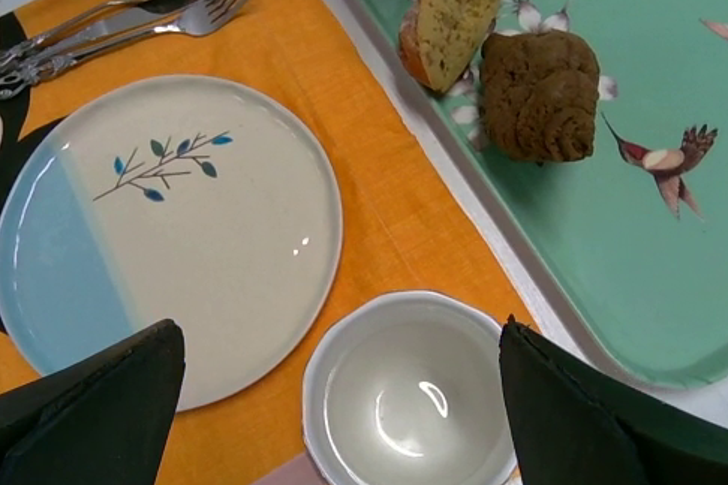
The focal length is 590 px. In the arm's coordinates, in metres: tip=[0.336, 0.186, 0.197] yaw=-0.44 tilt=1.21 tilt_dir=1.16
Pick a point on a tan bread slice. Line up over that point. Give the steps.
Tan bread slice: at (447, 23)
Going straight down, the gripper lands at: (362, 383)
Offset right in the image ~ 0.044 m
Offset up in the image ~ 0.212 m
Image right, in the arm's axes = (cos(yaw), sin(yaw)) = (cos(-0.44), sin(-0.44)) = (0.905, -0.426)
Image up, in the arm's axes = (-sin(yaw), cos(yaw)) = (0.426, 0.905)
Move = offset right * image right + offset up * image up = 0.044 * (0.905, -0.426) + 0.212 * (0.426, 0.905) = (0.130, 0.173) m
Goal = tip + move = (0.336, 0.186) + (0.130, 0.173) = (0.466, 0.359) m
Length of the move = sqrt(0.130**2 + 0.173**2) = 0.216 m
Lined up before moving (within 0.02 m)? 0.216 >= 0.02, so no
